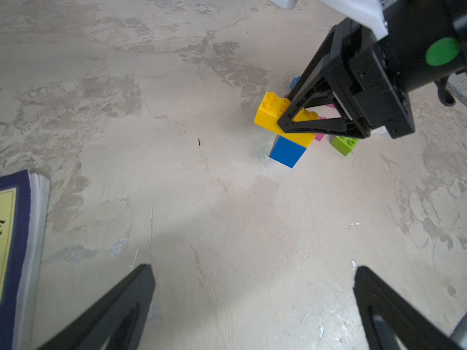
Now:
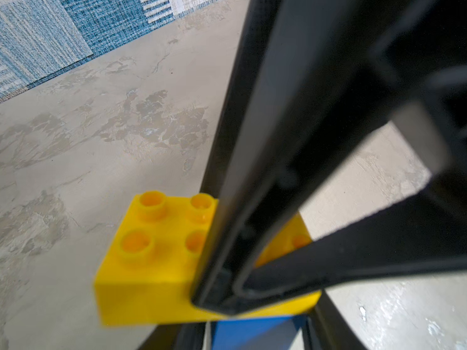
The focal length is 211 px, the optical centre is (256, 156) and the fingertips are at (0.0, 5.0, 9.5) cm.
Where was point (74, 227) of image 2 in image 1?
[145, 110]
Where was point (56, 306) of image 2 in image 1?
[121, 157]
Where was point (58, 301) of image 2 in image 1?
[123, 154]
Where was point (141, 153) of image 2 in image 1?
[209, 81]
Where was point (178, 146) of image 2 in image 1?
[239, 89]
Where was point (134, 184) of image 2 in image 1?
[198, 100]
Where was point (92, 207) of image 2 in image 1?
[162, 102]
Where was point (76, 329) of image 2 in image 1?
[133, 178]
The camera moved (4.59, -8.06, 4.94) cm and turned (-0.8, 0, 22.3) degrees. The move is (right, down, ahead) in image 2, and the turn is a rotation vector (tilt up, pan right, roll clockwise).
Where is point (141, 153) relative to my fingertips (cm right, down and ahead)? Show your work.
Match in image 1: (209, 81)
Lens distortion: small, but non-square pixels can throw off triangulation
Estimated depth ≈ 30.1 cm
Right of the camera = (x - centre x) × depth / focal length = (141 - 256) × 30.1 / 211 = -16.4 cm
Down from the camera = (y - centre y) × depth / focal length = (153 - 156) × 30.1 / 211 = -0.4 cm
From the fingertips = (right, down, depth) - fingertips = (-16.4, -0.4, 30.1) - (0.0, 5.0, 9.5) = (-16.4, -5.4, 20.6) cm
If I closed now, would that point be between the fingertips? no
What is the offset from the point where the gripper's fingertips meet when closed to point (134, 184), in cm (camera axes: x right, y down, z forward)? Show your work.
Match in image 1: (198, 100)
Lens distortion: small, but non-square pixels can throw off triangulation
Estimated depth ≈ 27.6 cm
Right of the camera ≈ -16.0 cm
Down from the camera ≈ 3.4 cm
From the fingertips = (right, down, depth) - fingertips = (-16.0, 3.4, 27.6) - (0.0, 5.0, 9.5) = (-16.0, -1.6, 18.1) cm
If I closed now, would that point be between the fingertips? no
